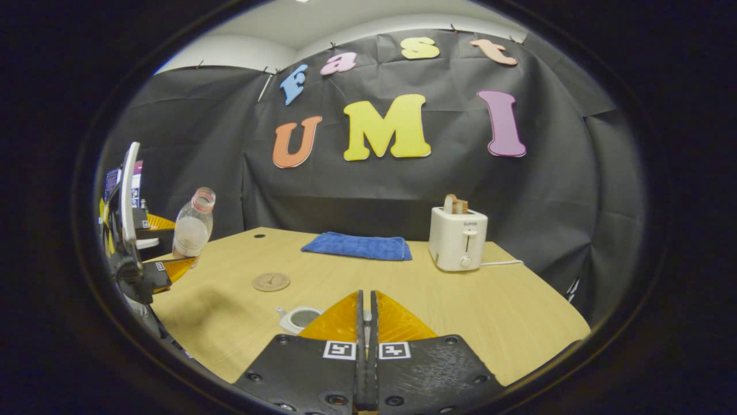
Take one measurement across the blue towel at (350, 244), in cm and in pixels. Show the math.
Actual span ~ 34.8 cm
Endpoints: (309, 242), (409, 249)
Span in the image = sqrt((409 - 309)**2 + (249 - 242)**2) = 100 px
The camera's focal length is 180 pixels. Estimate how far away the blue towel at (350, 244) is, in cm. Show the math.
Depth = focal length * actual span / span in the image = 180 * 34.8 / 100 = 62.6 cm
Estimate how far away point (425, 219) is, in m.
0.652
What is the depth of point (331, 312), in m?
0.101
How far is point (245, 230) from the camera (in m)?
1.025
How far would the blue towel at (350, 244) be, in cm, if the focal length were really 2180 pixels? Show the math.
Depth = focal length * actual span / span in the image = 2180 * 34.8 / 100 = 758.6 cm
